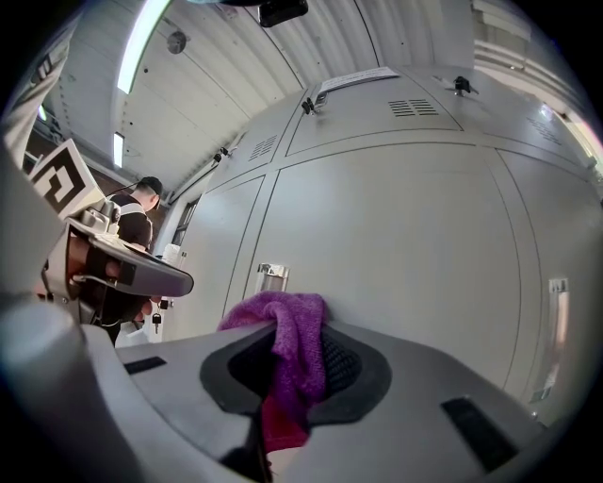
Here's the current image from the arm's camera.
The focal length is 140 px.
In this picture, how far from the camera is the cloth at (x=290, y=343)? 7.6 centimetres.
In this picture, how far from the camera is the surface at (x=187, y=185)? 254.1 centimetres.
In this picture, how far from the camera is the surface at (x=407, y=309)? 8.1 centimetres.
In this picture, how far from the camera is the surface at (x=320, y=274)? 12.0 centimetres.
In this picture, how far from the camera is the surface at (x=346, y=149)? 15.5 centimetres.
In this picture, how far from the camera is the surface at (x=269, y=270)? 14.9 centimetres.
